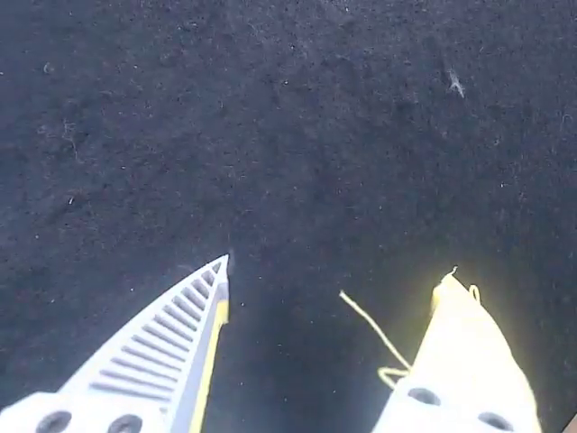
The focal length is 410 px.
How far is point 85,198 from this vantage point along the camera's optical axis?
0.175 m

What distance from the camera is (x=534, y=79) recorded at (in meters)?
0.227

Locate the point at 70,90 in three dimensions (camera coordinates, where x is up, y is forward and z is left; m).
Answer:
(0.053, 0.180, 0.091)

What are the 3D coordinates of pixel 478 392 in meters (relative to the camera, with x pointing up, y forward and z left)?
(-0.033, 0.076, -0.037)

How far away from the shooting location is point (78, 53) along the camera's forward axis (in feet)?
0.602

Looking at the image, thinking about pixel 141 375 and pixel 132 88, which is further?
pixel 132 88

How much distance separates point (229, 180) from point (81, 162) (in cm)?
6.3

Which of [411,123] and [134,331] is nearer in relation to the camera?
[134,331]

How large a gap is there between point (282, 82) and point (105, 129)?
0.084 m

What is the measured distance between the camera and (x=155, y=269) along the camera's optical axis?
0.577 ft

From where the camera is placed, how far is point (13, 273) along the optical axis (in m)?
0.165

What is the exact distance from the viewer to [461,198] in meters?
0.208

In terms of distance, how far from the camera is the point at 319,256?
19.0cm

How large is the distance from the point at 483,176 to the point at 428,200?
0.035 metres

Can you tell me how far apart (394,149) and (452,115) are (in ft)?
0.127

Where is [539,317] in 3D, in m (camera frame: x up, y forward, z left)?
(-0.053, 0.207, -0.131)

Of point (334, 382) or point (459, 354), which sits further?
point (334, 382)

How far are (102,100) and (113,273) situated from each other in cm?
7.6

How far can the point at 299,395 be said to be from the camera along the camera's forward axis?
179 mm

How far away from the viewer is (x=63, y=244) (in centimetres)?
17.1

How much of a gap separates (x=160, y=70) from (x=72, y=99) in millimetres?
40
